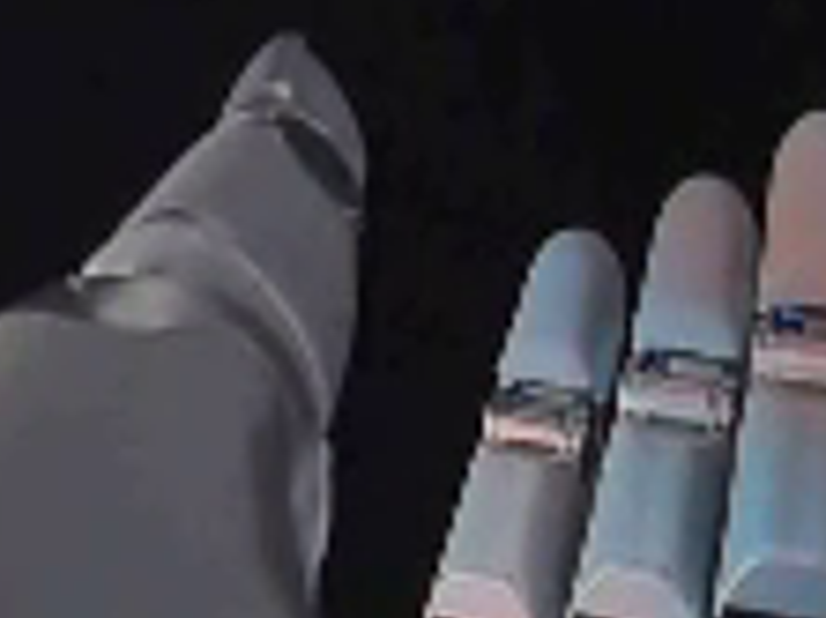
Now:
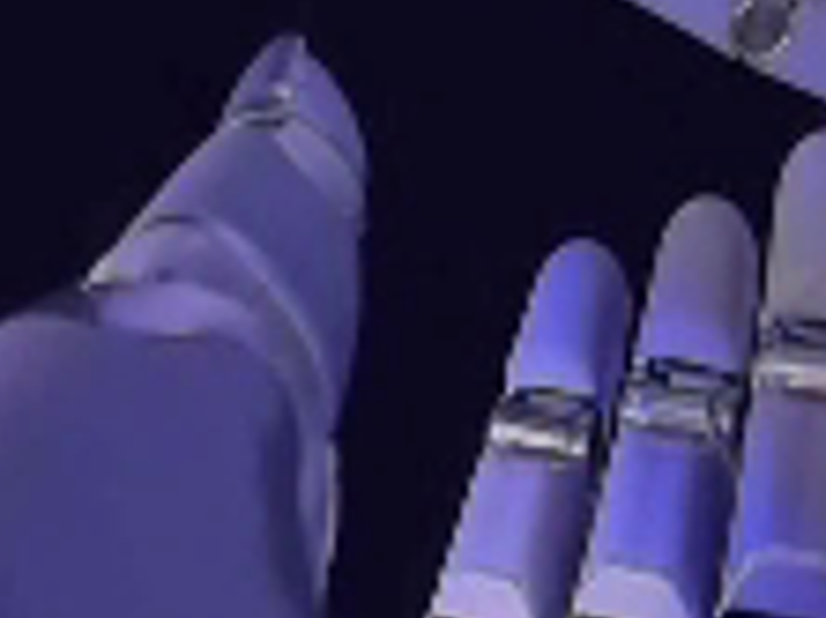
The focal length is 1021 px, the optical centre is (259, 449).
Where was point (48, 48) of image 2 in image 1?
[142, 139]
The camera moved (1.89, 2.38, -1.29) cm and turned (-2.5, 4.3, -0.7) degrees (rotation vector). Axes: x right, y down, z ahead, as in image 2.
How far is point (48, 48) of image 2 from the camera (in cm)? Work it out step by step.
Match in image 1: (142, 139)
Lens distortion: too large to triangulate
Depth by eye ≈ 70.9 cm
